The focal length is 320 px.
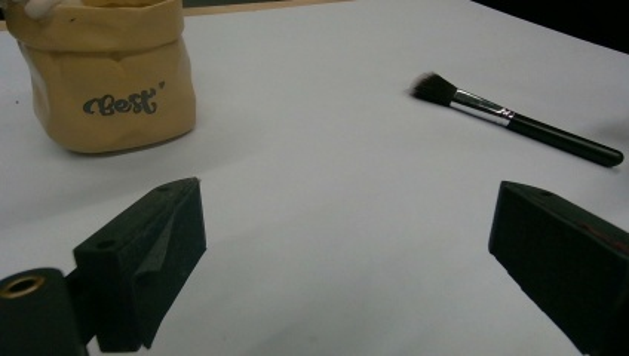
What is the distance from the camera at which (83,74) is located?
149 mm

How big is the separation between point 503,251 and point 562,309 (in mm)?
19

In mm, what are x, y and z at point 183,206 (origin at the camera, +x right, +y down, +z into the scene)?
(-32, 7, 79)

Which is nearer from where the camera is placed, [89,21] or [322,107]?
[89,21]

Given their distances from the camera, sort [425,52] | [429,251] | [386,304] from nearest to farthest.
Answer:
[386,304] < [429,251] < [425,52]

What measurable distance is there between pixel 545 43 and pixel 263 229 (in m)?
0.472

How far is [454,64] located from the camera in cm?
33.8

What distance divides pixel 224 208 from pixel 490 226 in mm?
141

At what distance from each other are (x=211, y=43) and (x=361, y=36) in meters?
0.169

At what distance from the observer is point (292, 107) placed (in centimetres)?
24.0

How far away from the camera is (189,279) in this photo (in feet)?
0.434

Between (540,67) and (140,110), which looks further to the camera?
(540,67)

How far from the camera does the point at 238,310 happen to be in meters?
0.125

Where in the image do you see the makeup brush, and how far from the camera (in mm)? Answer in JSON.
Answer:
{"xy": [519, 123], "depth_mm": 241}

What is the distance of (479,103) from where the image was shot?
0.828 feet

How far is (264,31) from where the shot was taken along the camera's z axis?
35.0 cm

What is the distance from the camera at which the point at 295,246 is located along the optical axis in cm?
15.0

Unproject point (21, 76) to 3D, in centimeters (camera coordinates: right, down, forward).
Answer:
(-21.4, -7.5, 23.3)
